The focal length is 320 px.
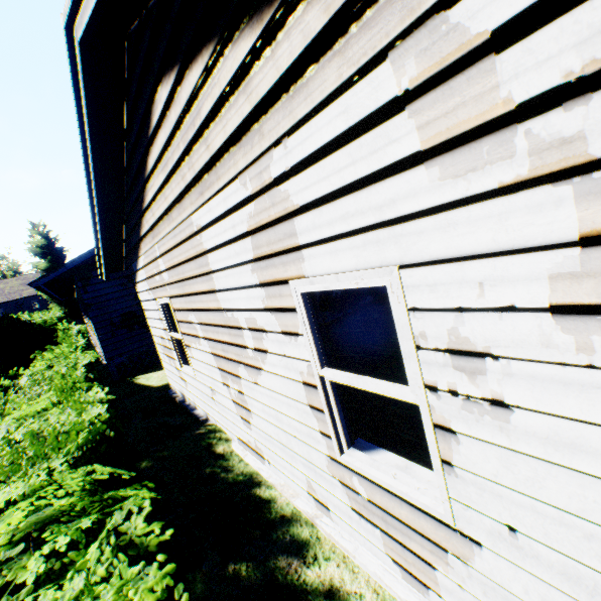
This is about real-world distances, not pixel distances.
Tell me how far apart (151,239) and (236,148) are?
3639mm

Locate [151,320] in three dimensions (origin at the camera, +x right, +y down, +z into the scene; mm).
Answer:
(-3703, 485, 7936)

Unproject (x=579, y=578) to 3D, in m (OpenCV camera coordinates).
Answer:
(1.23, 1.23, 1.46)

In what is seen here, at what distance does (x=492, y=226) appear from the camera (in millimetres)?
1294

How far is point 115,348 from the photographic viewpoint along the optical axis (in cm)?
1219

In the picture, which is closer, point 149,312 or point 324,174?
point 324,174

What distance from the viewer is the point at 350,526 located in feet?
9.84

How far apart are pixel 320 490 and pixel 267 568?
788mm

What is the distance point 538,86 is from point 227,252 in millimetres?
2720

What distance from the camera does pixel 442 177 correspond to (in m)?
1.39

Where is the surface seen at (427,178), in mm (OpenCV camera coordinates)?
(560, -540, 1442)

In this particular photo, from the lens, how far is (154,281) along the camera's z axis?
6.37 metres

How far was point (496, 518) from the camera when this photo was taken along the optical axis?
1.70 metres

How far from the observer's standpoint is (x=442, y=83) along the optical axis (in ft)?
4.19

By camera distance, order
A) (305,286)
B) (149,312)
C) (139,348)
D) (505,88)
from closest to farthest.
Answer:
(505,88)
(305,286)
(149,312)
(139,348)

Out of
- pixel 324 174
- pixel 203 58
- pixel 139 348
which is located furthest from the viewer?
pixel 139 348

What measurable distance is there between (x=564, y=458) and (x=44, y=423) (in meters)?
4.06

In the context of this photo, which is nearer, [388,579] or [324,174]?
[324,174]

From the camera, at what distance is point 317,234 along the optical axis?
83.8 inches

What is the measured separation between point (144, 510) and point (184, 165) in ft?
10.5

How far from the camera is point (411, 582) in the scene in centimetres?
249

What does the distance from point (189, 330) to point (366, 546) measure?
12.9 feet
